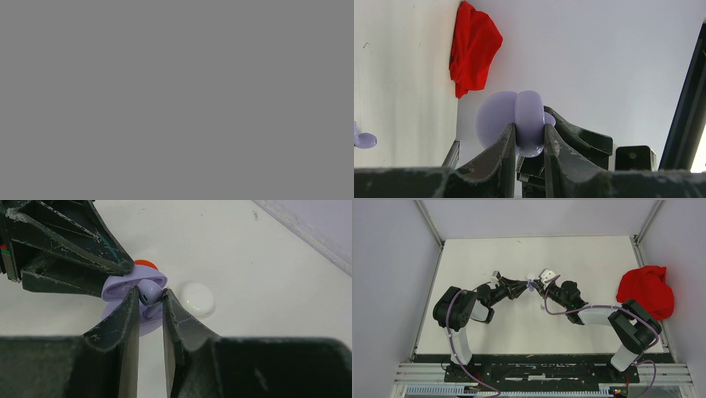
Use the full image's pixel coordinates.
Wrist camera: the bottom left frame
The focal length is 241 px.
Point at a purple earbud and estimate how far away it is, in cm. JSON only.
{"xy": [150, 294], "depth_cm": 13.9}
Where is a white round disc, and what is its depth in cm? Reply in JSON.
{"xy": [198, 299], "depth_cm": 32.2}
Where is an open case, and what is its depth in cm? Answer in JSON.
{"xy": [121, 285], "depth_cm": 15.6}
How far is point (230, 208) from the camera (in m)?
0.494
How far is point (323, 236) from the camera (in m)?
0.455
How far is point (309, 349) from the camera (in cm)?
3.3
